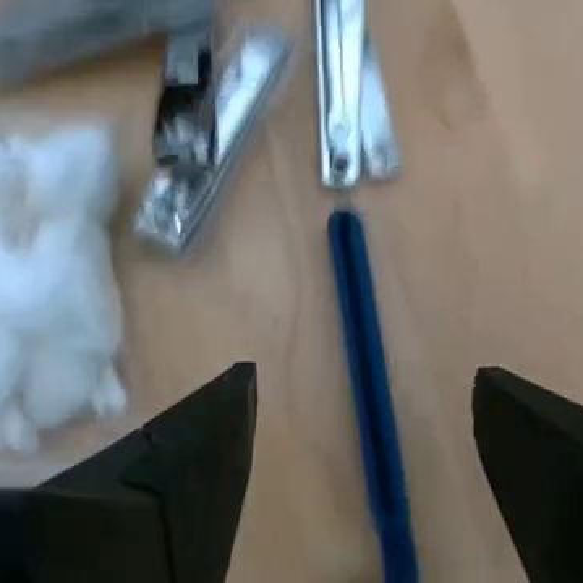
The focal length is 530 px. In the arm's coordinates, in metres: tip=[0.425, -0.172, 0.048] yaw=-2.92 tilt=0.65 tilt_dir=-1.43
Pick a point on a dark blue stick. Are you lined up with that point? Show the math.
Dark blue stick: at (366, 381)
Going straight down, the gripper lands at: (342, 400)
Gap right in the image ~ 0.006 m
Gap up in the image ~ 0.005 m
Image right, in the arm's axes = (cos(yaw), sin(yaw)) = (cos(-2.92), sin(-2.92)) = (-0.976, -0.220)
Image up, in the arm's axes = (-sin(yaw), cos(yaw)) = (0.220, -0.976)
Move = gap right * image right + gap up * image up = 0.006 * (-0.976, -0.220) + 0.005 * (0.220, -0.976) = (-0.005, -0.006) m
New position = tip + move = (0.425, -0.172) + (-0.005, -0.006) = (0.420, -0.178) m
Length of the move = sqrt((-0.005)**2 + (-0.006)**2) = 0.008 m
Lined up (within 0.02 m)? 0.008 < 0.02, so yes
